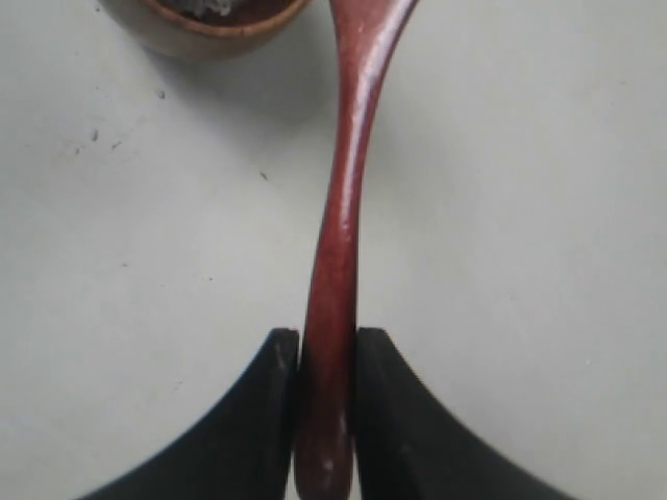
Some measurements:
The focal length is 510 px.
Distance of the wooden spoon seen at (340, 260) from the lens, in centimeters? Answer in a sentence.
Looking through the camera, the wooden spoon seen at (340, 260) is about 10.8 centimeters away.

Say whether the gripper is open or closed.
The gripper is closed around the handle of a utensil.

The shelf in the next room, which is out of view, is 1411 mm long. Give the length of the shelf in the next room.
The shelf in the next room is 1411 mm long.

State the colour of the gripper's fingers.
Black.

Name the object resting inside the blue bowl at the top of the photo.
The bowl is brown, not blue.

